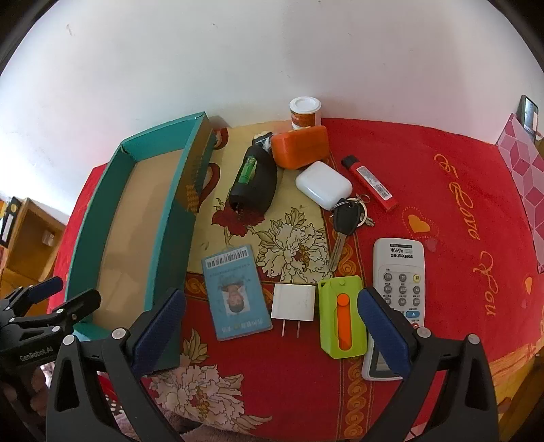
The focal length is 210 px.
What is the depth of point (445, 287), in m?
0.150
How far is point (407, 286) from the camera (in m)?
0.150
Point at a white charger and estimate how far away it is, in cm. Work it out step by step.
Position in the image: (292, 302)
Edge pixels: (271, 308), (314, 311)
Apparent size = √((314 - 271)² + (311 - 308)²) = 43 px
Physical size ≈ 3.5 cm
Depth = focal length × physical size / apparent size = 210 × 3.5 / 43 = 17.1 cm
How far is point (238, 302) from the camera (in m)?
0.185
